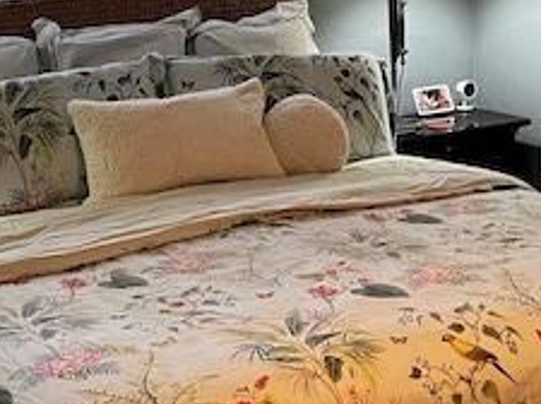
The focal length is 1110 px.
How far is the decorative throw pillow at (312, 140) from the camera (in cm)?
334.2
